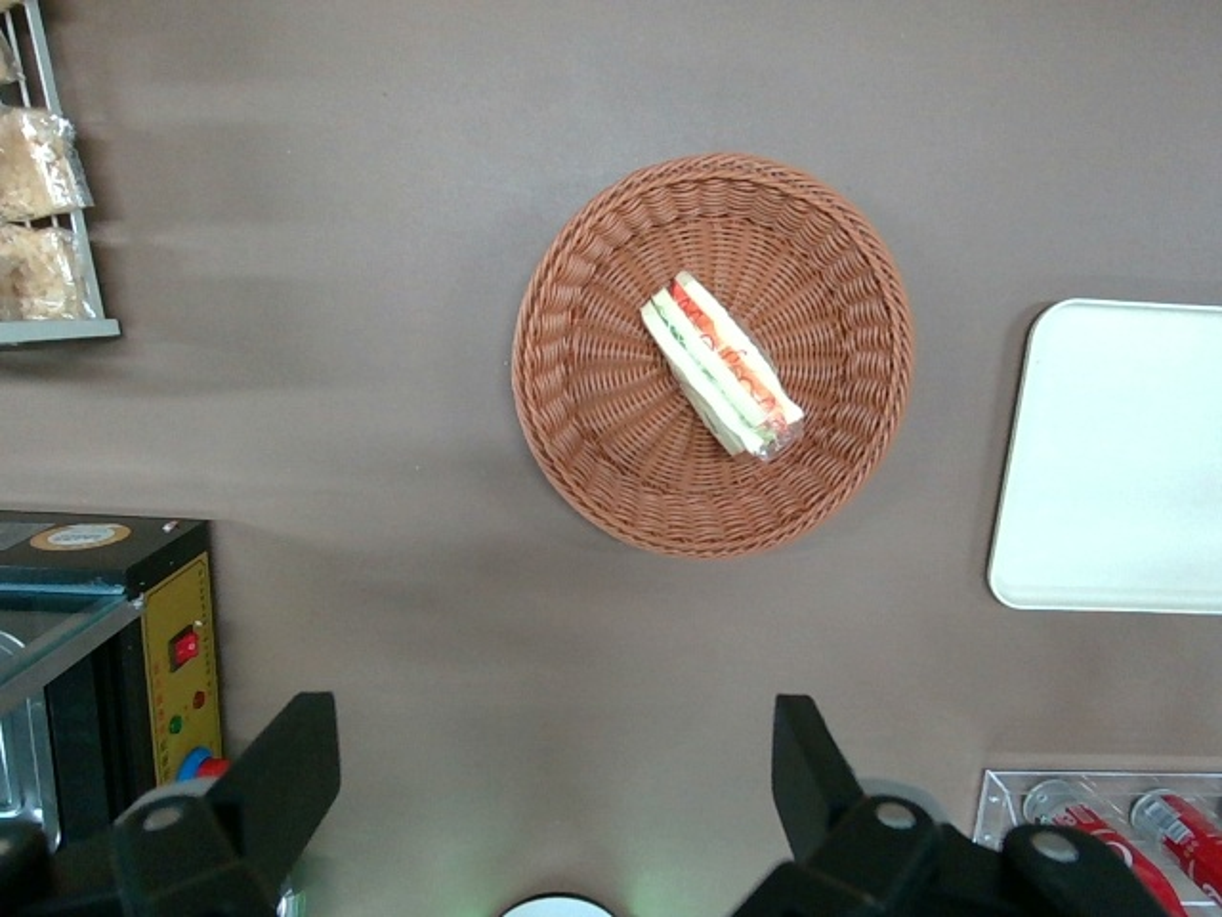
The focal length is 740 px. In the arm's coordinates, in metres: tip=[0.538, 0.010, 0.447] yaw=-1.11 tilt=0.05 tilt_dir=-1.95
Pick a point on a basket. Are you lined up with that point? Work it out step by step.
Basket: pixel (575, 423)
Where the gripper would land: (580, 426)
Gap right in the picture ~ -0.004 m
Gap up in the picture ~ 0.003 m
Picture right, in the arm's axes = (cos(yaw), sin(yaw)) = (cos(-1.11), sin(-1.11)) = (0.445, -0.896)
Picture up, in the arm's axes = (-sin(yaw), cos(yaw)) = (0.896, 0.445)
Move = gap right * picture right + gap up * picture up = -0.004 * (0.445, -0.896) + 0.003 * (0.896, 0.445) = (0.001, 0.005) m
Goal = tip + move = (0.538, 0.010) + (0.001, 0.005) = (0.539, 0.015) m
Length of the move = sqrt(0.001**2 + 0.005**2) = 0.005 m
Lined up (within 0.02 m)? 0.005 < 0.02, so yes
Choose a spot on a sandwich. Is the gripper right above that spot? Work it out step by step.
Sandwich: pixel (720, 363)
Where the gripper would land: (580, 426)
Gap right in the picture ~ 0.097 m
Gap up in the picture ~ 0.052 m
Picture right, in the arm's axes = (cos(yaw), sin(yaw)) = (cos(-1.11), sin(-1.11)) = (0.445, -0.896)
Picture up, in the arm's axes = (-sin(yaw), cos(yaw)) = (0.896, 0.445)
Move = gap right * picture right + gap up * picture up = 0.097 * (0.445, -0.896) + 0.052 * (0.896, 0.445) = (0.090, -0.064) m
Goal = tip + move = (0.538, 0.010) + (0.090, -0.064) = (0.628, -0.054) m
Length of the move = sqrt(0.090**2 + (-0.064)**2) = 0.110 m
Lined up (within 0.02 m)? 0.110 >= 0.02, so no
